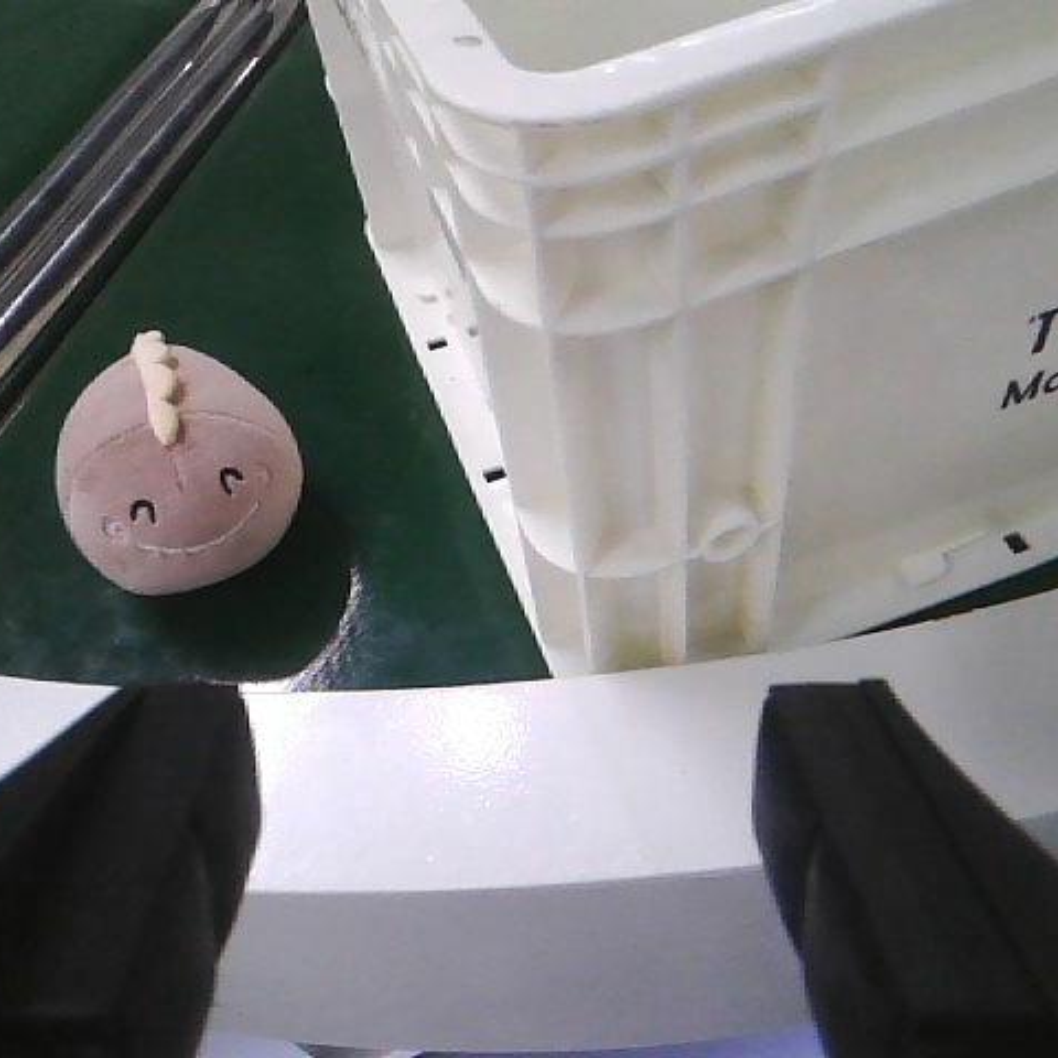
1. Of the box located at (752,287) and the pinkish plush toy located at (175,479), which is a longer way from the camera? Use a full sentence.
For the box located at (752,287) versus the pinkish plush toy located at (175,479), the deeper object is the pinkish plush toy.
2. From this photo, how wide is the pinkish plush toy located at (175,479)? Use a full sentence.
The true width of the pinkish plush toy located at (175,479) is 8.5 cm.
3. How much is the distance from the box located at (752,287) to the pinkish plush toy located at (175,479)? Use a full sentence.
The Euclidean distance from the box located at (752,287) to the pinkish plush toy located at (175,479) measures 20.9 cm.
